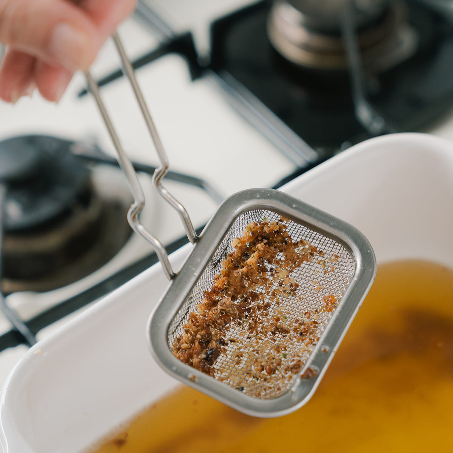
Q1. Would the metal strainer at column 279, row 303 go between two walls 20 cm apart?
A1. yes

Q2. Jaw opening for the wire mesh screen in cm? Number only.
A2. 5.6

Q3. How far back from the lens is the wire handle in cm? Number only.
A3. 27.4

Q4. What is the depth value of the wire mesh screen in cm? Number only.
A4. 34.7

